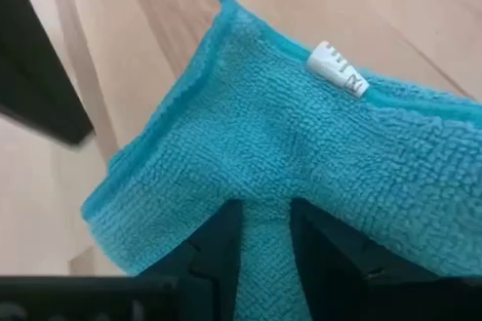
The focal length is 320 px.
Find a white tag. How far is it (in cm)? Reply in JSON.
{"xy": [336, 67], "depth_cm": 11.4}
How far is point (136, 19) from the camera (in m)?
0.177
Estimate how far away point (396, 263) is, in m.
0.062
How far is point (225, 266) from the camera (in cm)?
6.7
